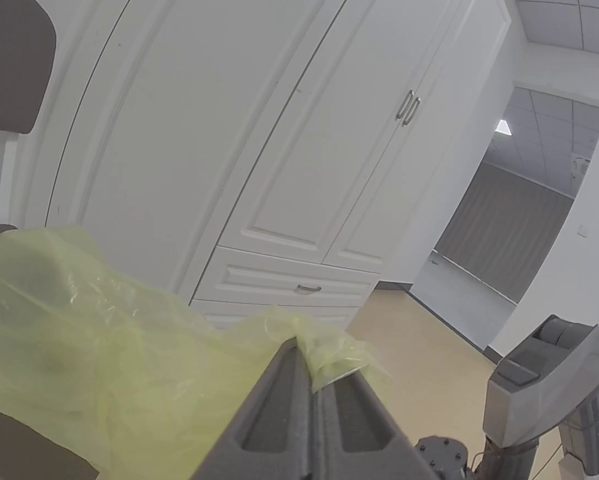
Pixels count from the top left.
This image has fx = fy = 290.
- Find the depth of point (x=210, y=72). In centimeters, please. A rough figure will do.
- around 50 cm
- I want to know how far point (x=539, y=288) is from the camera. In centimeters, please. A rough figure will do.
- around 191 cm
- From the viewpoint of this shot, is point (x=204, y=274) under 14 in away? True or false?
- false
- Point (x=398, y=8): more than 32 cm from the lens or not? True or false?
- true
